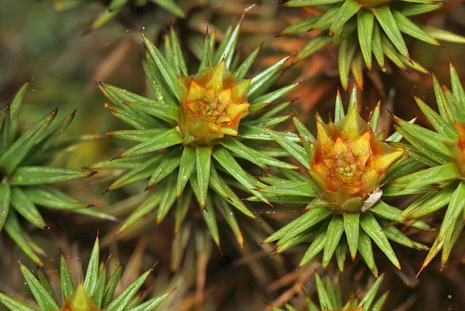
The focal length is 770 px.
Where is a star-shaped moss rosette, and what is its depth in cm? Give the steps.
Pixel: (198, 131)
Edges: (160, 222), (240, 23)
Size in pixels = √((240 - 160)² + (222 - 23)²) = 214 px
True size ≈ 1.6 cm
Depth = focal length · true size / size in pixels = 770 · 1.6 / 214 = 5.8 cm
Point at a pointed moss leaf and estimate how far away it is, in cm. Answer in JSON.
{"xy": [46, 175], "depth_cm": 6.2}
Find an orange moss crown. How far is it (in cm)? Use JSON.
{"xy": [349, 161], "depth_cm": 5.6}
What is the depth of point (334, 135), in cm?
5.7
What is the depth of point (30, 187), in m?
0.063
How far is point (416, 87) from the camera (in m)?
0.066
